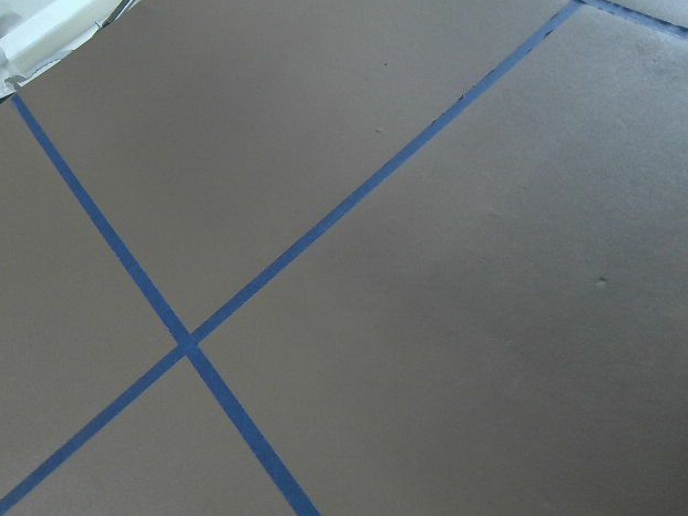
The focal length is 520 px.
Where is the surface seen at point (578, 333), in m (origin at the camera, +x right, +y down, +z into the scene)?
(0.129, 0.042, 0.284)

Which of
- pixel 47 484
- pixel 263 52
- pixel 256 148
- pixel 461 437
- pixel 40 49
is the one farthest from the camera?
pixel 40 49

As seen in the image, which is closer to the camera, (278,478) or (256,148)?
(278,478)

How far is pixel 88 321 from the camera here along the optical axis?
376mm

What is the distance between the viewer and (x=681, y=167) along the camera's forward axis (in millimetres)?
315

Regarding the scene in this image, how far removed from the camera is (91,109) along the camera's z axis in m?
0.503

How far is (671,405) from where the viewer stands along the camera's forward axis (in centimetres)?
25.5

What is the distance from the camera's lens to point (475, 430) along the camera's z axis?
0.274m

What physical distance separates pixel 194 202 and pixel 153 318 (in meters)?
0.099

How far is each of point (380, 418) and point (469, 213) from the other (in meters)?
0.143

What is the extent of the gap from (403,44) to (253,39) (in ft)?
0.495

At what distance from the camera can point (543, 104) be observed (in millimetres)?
365

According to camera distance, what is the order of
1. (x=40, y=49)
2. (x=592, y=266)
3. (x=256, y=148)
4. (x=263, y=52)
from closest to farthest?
(x=592, y=266) < (x=256, y=148) < (x=263, y=52) < (x=40, y=49)

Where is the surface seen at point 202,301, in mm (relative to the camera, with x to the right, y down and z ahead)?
(-99, 30, 359)

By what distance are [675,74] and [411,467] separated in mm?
312

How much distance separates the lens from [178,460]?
30.8 cm

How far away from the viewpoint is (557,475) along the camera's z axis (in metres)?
0.254

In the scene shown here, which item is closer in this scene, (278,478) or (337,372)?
(278,478)

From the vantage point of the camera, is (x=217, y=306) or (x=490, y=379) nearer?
(x=490, y=379)

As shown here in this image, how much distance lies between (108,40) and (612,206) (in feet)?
1.720

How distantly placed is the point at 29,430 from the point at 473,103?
38.5 centimetres

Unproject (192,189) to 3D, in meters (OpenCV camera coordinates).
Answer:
(-0.122, -0.055, 0.414)

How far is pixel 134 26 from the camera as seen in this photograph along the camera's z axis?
0.556 meters
